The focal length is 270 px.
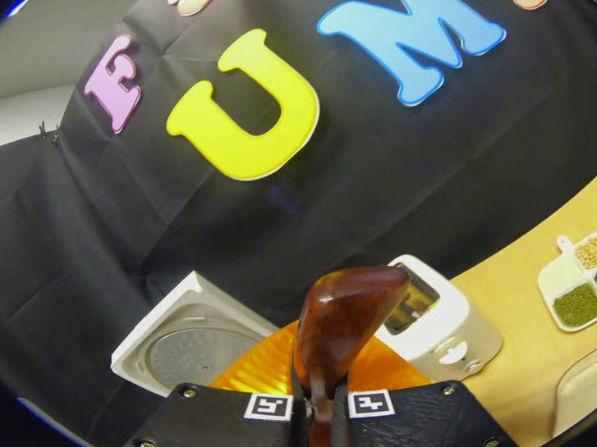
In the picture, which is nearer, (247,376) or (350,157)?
(247,376)

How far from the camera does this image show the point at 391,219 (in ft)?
1.679

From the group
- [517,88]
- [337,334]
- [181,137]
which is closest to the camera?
[337,334]

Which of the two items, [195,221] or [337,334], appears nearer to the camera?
[337,334]

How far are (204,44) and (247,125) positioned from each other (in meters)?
0.275

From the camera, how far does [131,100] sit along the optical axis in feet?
1.849

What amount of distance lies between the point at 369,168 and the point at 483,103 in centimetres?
28.2

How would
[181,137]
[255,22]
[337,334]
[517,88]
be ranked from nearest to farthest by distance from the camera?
1. [337,334]
2. [517,88]
3. [255,22]
4. [181,137]

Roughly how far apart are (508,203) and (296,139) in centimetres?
46.9

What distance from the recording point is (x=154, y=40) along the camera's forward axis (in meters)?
0.474

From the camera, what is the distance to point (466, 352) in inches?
9.23

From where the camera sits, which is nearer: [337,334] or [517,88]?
[337,334]

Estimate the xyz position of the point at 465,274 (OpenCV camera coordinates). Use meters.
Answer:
(0.335, 0.122, 0.449)

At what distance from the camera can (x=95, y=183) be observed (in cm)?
69.0

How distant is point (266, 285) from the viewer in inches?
26.45

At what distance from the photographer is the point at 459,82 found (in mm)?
359

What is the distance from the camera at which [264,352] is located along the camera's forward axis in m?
0.106

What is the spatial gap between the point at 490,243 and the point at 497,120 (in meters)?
0.299

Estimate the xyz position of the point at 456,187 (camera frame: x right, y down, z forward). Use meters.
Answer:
(0.308, -0.078, 0.446)

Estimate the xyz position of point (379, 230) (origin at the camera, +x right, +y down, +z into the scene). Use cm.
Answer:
(16.8, 1.7, 52.8)

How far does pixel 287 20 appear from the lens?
392 millimetres

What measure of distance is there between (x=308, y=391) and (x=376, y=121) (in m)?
0.482

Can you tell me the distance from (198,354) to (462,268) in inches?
21.76
